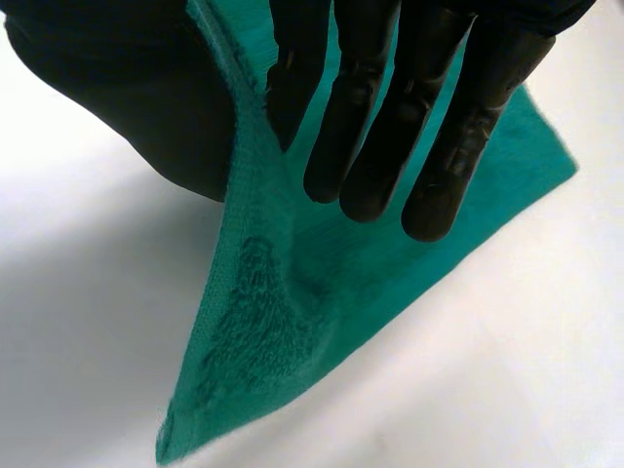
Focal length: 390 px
The estimated depth of the spot at (x=211, y=207) from the camera is 24.6 cm.
